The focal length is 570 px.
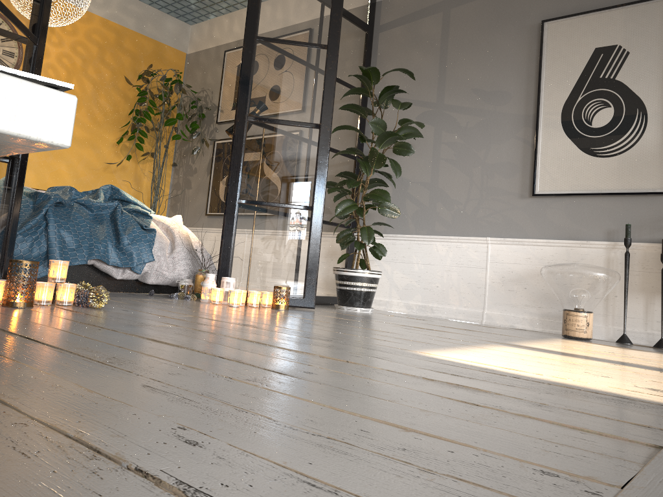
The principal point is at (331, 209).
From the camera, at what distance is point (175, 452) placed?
2.42 ft

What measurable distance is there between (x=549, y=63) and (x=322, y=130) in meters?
1.62

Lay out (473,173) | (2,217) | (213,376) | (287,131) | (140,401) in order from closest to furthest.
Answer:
(140,401) → (213,376) → (2,217) → (287,131) → (473,173)

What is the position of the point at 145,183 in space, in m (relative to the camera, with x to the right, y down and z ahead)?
(-2.03, -0.28, 6.24)

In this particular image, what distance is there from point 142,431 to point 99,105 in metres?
5.61

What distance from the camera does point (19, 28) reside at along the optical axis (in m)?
2.53

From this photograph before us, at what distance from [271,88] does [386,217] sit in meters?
1.44

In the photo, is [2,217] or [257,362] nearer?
[257,362]

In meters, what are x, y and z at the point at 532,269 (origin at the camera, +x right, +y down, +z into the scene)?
(1.33, 0.40, 3.80)

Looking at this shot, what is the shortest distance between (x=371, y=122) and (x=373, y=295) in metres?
1.21

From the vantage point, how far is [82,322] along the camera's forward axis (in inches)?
78.8

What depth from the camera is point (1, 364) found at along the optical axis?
46.9 inches

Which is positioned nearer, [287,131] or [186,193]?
[287,131]

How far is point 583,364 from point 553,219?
1.78m

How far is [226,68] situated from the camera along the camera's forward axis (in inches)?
242

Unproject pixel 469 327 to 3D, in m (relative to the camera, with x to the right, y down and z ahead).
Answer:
(0.84, 0.72, 3.49)

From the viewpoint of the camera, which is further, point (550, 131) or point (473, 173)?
point (473, 173)

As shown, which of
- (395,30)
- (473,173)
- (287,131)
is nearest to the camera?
(287,131)

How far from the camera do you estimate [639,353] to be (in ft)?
9.17

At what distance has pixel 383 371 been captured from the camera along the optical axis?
1.54 m

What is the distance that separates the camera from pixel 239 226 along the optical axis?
3.71 metres

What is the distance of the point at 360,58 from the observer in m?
4.83

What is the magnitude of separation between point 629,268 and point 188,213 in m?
4.40
